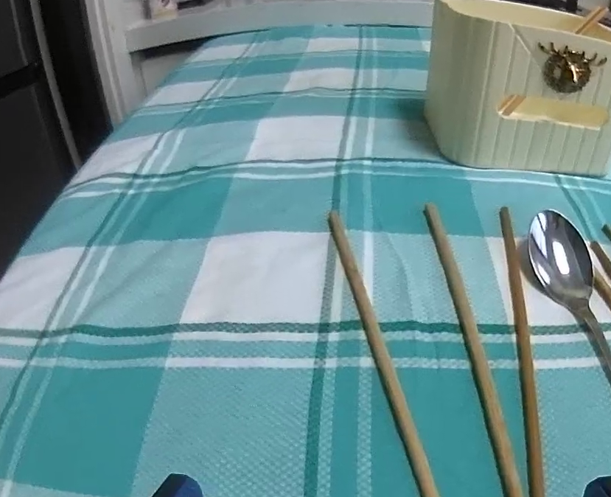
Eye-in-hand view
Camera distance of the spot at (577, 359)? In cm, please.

19.3

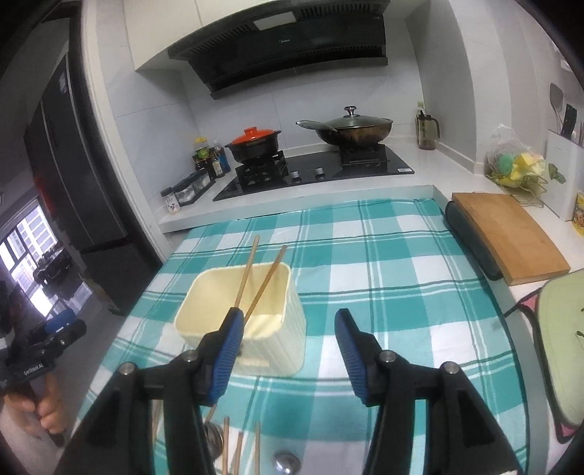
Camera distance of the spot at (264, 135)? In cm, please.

80.0

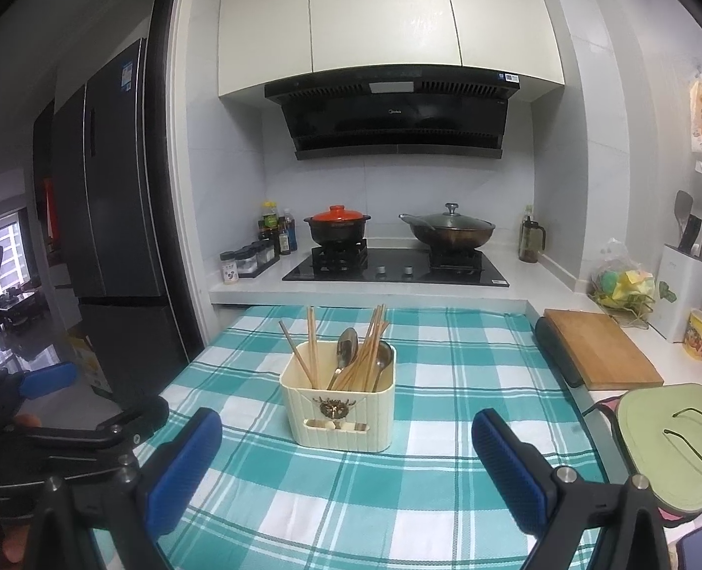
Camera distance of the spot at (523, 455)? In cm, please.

7.8

